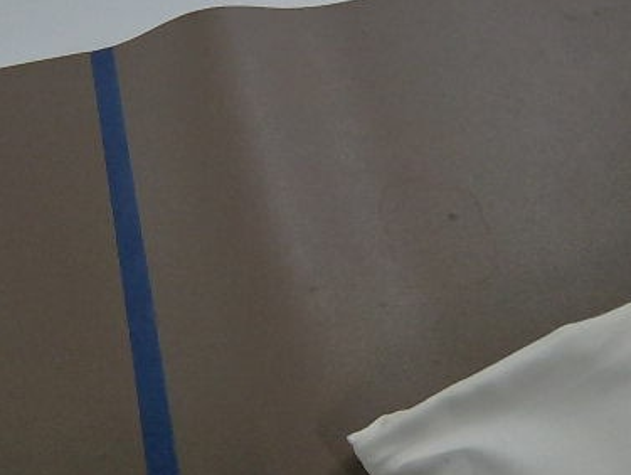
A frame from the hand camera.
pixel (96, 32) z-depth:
47.6 centimeters.
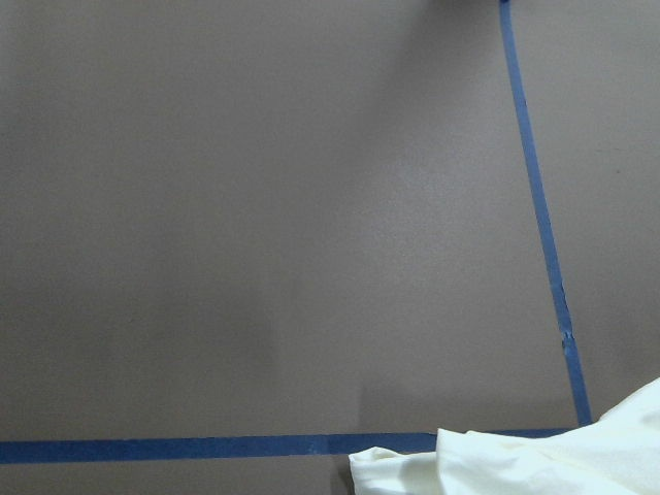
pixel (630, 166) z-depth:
36.5 centimeters.
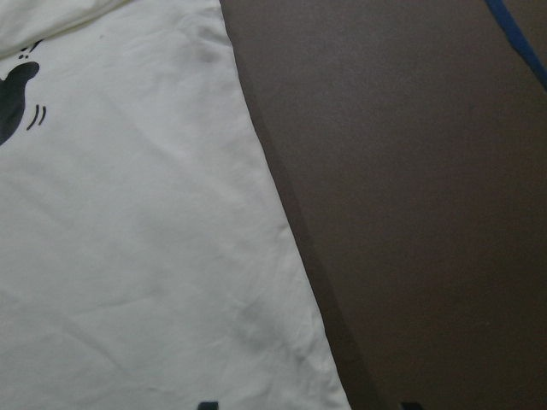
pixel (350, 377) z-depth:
21.0 centimeters.
